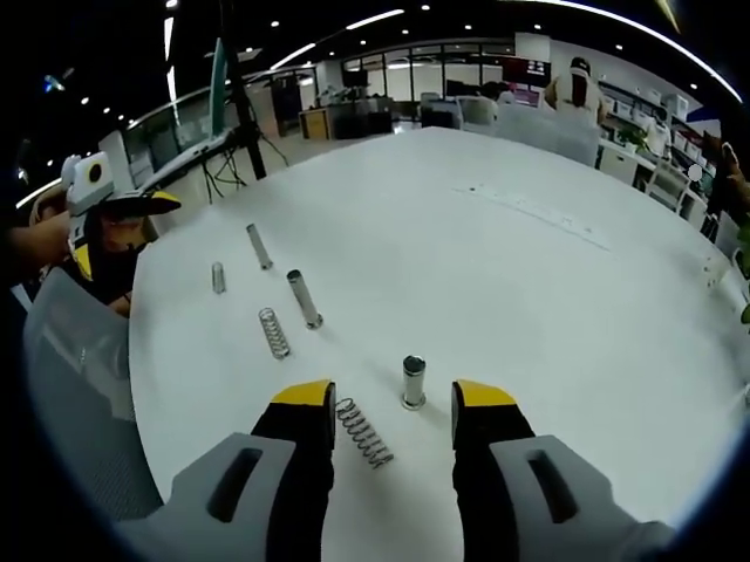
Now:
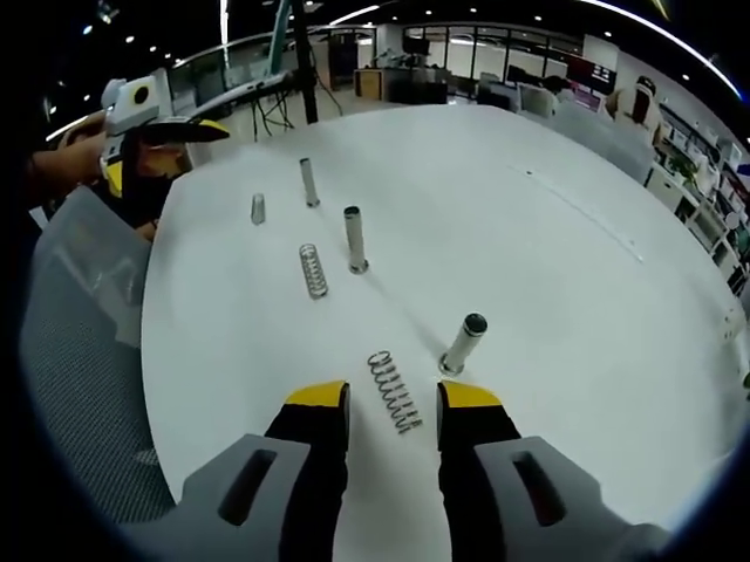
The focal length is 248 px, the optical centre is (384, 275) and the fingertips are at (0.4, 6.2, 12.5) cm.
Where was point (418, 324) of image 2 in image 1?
[377, 369]
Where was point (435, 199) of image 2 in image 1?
[380, 240]
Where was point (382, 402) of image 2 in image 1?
[352, 443]
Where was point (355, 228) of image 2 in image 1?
[301, 290]
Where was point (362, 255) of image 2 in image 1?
[315, 312]
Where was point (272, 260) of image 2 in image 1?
[237, 327]
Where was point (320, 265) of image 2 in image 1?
[279, 326]
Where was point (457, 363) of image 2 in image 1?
[417, 397]
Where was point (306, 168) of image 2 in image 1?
[253, 233]
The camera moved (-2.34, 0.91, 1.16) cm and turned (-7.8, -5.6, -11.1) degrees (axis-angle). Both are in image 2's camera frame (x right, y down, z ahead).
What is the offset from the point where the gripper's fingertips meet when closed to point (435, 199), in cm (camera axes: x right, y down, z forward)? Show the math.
Match in image 1: (380, 240)
Lens distortion: too large to triangulate
Estimated depth ≈ 27.8 cm
Right of the camera ≈ 5.9 cm
Down from the camera ≈ -9.0 cm
Offset = (right, down, depth) - fingertips = (5.9, -9.0, 27.8) - (0.4, 6.2, 12.5) = (5.5, -15.2, 15.3) cm
Is that point where the fingertips would close? no
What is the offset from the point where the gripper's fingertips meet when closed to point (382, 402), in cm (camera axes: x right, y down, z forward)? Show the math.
Match in image 1: (352, 443)
Lens distortion: too large to triangulate
Estimated depth ≈ 13.6 cm
Right of the camera ≈ -0.2 cm
Down from the camera ≈ 7.7 cm
Offset = (right, down, depth) - fingertips = (-0.2, 7.7, 13.6) - (0.4, 6.2, 12.5) = (-0.6, 1.5, 1.1) cm
Is that point where the fingertips would close? maybe
